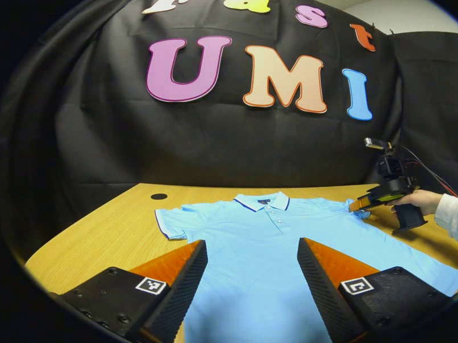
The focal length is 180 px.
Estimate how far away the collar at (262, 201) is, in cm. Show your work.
True size ≈ 14.4 cm
Opposite edges: (240, 202), (289, 200)
Apparent size = √((289 − 240)² + (202 − 200)²) = 49 px
Distance from the camera = focal length × true size ÷ apparent size = 180 × 14.4 ÷ 49 = 52.9 cm
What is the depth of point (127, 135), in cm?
53.5
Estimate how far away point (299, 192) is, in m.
0.648
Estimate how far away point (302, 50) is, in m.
0.591
